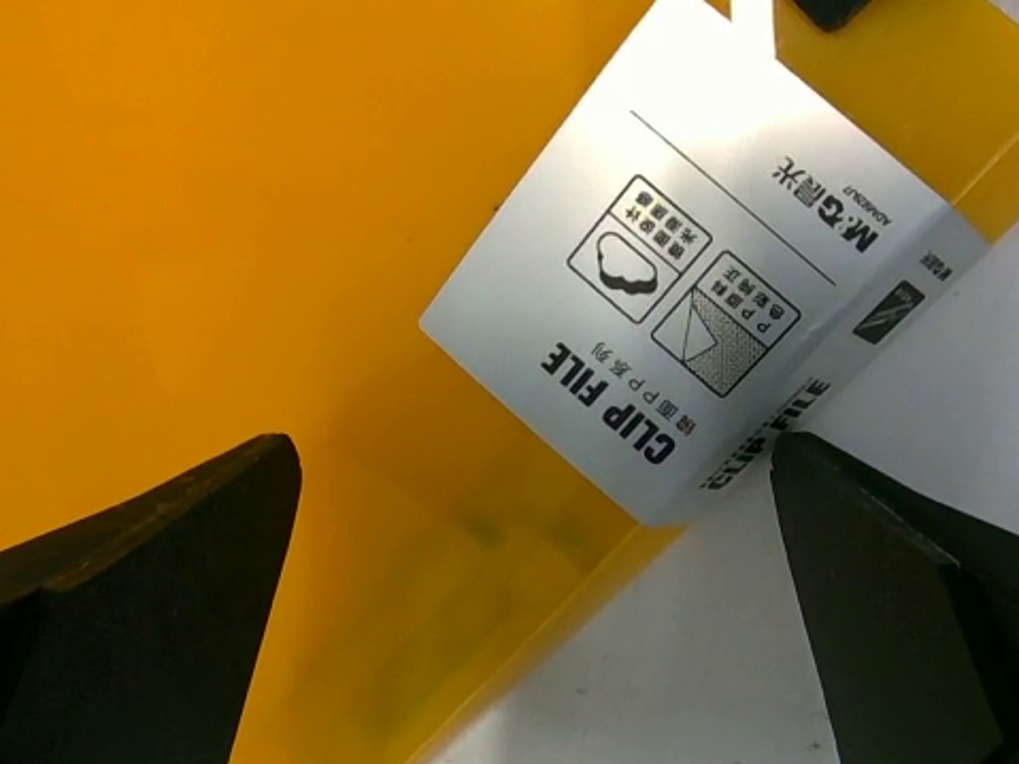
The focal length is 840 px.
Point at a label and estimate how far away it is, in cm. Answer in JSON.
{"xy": [711, 247], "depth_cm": 11.9}
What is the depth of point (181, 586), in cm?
10.6
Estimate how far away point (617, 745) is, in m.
0.17
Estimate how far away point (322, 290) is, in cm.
15.3
